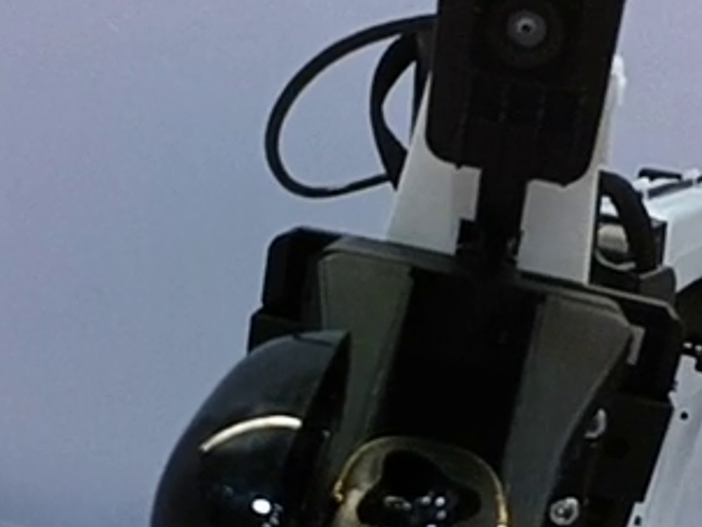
pixel (482, 258) z distance from camera - 0.18 m
nearer the camera, pixel (215, 277) or pixel (617, 254) - Pixel (617, 254)
farther item, pixel (668, 296) vs pixel (452, 1) - Pixel (668, 296)
distance between pixel (668, 296) and pixel (591, 423) - 0.18 m
pixel (547, 196) camera depth - 0.18 m
range pixel (547, 196) to pixel (452, 1) - 0.06 m
d(pixel (215, 277), pixel (617, 254)) - 0.58 m
pixel (591, 423) depth (from camera) - 0.14 m
